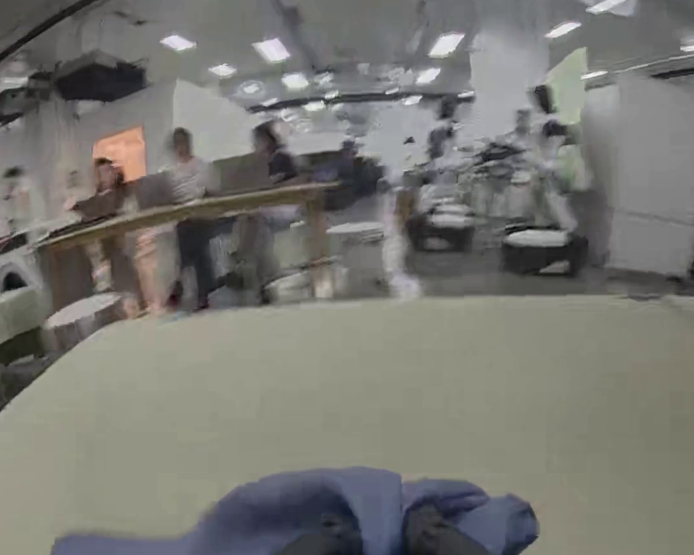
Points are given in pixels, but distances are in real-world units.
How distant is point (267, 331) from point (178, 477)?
0.418m

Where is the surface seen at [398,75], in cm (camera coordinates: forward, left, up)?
(716.4, -98.4, 439.3)

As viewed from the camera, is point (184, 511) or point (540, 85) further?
point (540, 85)

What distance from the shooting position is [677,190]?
2.227 meters

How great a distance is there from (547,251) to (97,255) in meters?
3.318

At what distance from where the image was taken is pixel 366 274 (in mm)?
2928

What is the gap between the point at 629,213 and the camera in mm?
2424

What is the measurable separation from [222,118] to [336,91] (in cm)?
248.7

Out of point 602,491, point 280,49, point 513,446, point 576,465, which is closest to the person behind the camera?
point 602,491

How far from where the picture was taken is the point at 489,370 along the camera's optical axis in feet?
1.748

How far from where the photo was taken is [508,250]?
2.701 metres

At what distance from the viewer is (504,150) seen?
241.3 centimetres

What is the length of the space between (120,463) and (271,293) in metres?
2.078

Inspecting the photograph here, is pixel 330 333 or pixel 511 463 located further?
pixel 330 333

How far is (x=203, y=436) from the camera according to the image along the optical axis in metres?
0.430

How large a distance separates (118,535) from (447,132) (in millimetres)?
3558

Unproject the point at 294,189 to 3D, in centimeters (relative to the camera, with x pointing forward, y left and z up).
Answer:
(154.9, 22.8, 38.0)

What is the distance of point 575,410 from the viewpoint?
40.8cm

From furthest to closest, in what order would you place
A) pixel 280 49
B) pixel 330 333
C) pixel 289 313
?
pixel 280 49, pixel 289 313, pixel 330 333

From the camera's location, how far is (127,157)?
19.642 feet

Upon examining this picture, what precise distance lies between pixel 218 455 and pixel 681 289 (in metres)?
3.512

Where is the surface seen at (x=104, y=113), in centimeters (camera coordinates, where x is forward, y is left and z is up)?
(570.0, 461.3, 334.3)

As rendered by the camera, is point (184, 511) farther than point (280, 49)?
No
